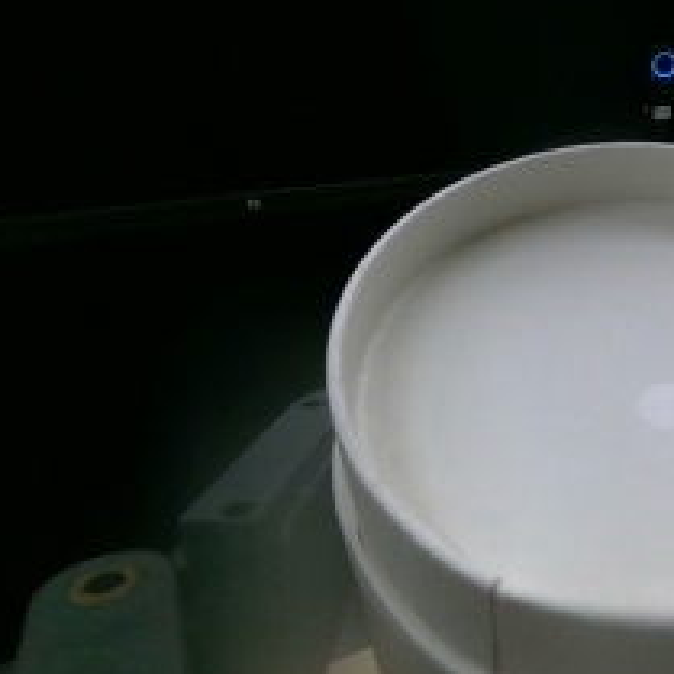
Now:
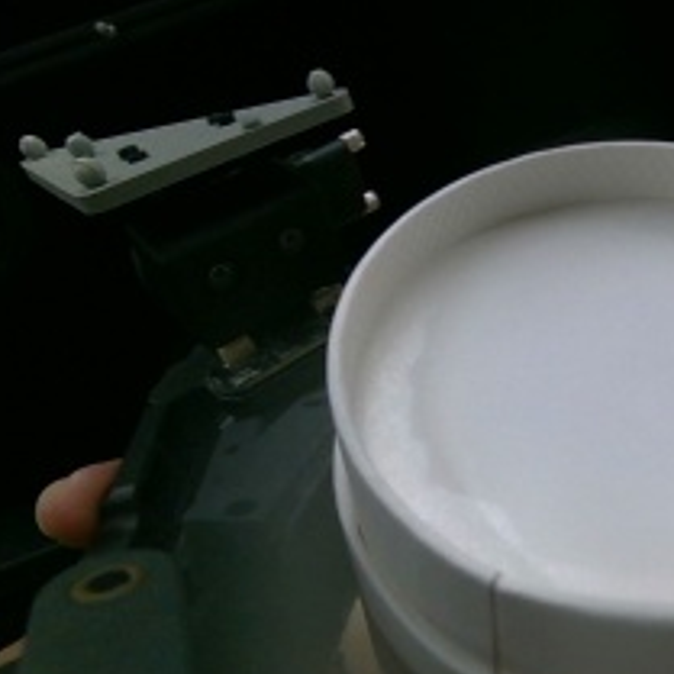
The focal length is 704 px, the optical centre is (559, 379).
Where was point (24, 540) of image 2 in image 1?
out of view
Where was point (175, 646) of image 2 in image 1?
on the gripper
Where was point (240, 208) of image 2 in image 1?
out of view
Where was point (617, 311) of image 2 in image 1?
moved
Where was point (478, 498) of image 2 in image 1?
moved
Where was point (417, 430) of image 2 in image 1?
moved
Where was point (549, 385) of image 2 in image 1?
moved
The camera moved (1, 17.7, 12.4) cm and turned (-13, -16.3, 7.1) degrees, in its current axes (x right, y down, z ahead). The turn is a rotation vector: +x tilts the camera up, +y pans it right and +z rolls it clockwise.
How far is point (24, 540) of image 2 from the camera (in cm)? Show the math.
Match in image 1: out of view, so can't triangulate
Depth ≈ 38.1 cm
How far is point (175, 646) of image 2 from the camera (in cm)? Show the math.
Match in image 1: it moves with the camera, so can't triangulate
Depth ≈ 5.5 cm
